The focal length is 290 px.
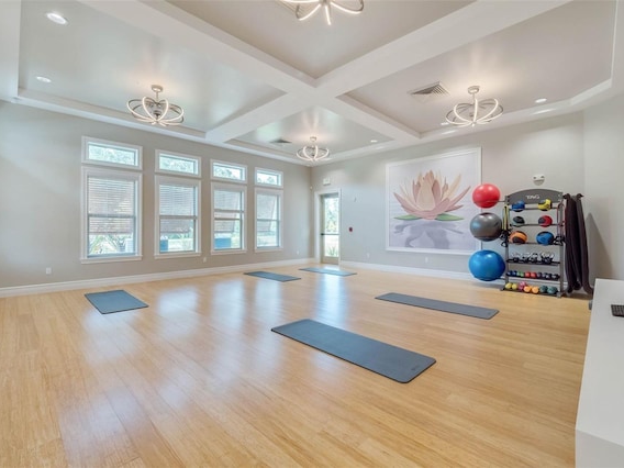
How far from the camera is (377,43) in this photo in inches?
139

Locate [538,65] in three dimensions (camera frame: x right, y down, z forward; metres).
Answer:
(3.13, -2.32, 3.89)

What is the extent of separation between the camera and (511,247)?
5777mm

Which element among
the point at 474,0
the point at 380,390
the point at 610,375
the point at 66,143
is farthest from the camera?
the point at 66,143

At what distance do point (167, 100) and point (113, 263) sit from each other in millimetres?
3475

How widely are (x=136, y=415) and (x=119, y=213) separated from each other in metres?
5.54

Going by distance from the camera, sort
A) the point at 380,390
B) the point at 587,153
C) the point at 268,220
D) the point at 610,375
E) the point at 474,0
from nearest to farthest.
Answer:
1. the point at 610,375
2. the point at 380,390
3. the point at 474,0
4. the point at 587,153
5. the point at 268,220

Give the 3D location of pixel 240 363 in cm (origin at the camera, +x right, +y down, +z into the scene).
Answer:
(-62, 113, 262)

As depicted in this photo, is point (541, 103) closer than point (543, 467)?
No

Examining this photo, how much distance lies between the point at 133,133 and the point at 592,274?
9.26m

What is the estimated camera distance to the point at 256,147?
811 cm

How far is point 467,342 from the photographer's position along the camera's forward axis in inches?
116

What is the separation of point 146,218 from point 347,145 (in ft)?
17.0

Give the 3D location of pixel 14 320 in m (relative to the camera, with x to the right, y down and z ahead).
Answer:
(-3.76, 1.10, 3.95)

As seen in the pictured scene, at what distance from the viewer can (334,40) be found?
349 cm

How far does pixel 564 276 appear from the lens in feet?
16.8

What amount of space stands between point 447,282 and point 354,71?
450cm

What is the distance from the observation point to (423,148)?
7225mm

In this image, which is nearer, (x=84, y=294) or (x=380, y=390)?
(x=380, y=390)

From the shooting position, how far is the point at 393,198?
25.6 ft

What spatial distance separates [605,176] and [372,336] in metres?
4.79

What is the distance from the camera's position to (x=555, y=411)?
180 cm

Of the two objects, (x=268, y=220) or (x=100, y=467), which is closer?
(x=100, y=467)
